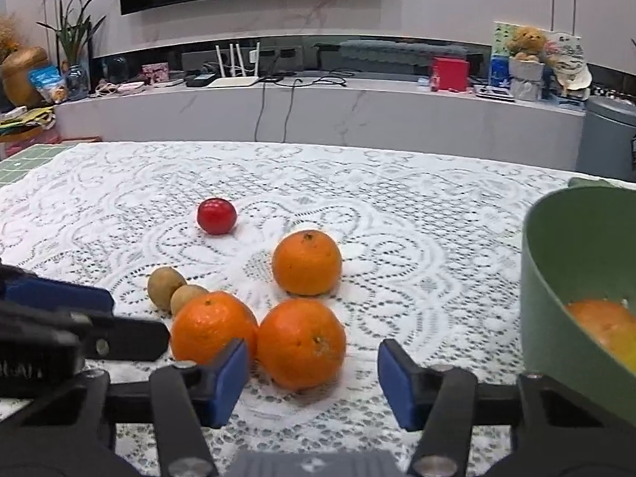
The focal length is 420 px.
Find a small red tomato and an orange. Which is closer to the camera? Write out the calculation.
Small red tomato: at (216, 216), depth: about 33.1 cm
Orange: at (300, 337), depth: about 18.8 cm
Compare the depths: 18.8 < 33.1
Closer to the camera: orange
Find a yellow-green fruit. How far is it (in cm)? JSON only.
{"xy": [608, 322], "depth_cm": 14.9}
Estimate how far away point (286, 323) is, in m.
0.193
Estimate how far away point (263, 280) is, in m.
0.283
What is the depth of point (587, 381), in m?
0.116
